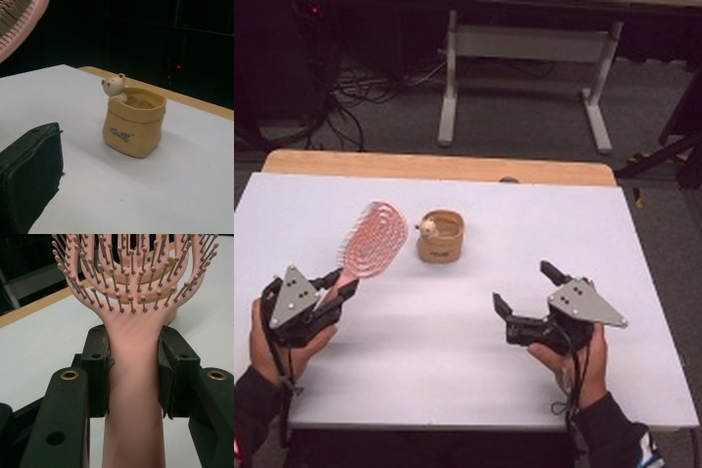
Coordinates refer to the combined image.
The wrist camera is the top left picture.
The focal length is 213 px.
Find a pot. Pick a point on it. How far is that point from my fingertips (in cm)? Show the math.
Where the fingertips would meet: at (154, 129), depth ≈ 11.2 cm
Pot: at (134, 121), depth ≈ 26.5 cm
Forward = object depth − fingertip depth = 26.5 − 11.2 = 15.3 cm
Right of the fingertips ≈ -1.4 cm
Down from the fingertips ≈ -0.1 cm
Straight-line distance = √(forward² + right² + down²) = √(15.3² + (-1.4)² + (-0.1)²) = 15.4 cm
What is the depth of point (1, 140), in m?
0.304
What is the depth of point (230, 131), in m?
0.379
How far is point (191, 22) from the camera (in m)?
1.854
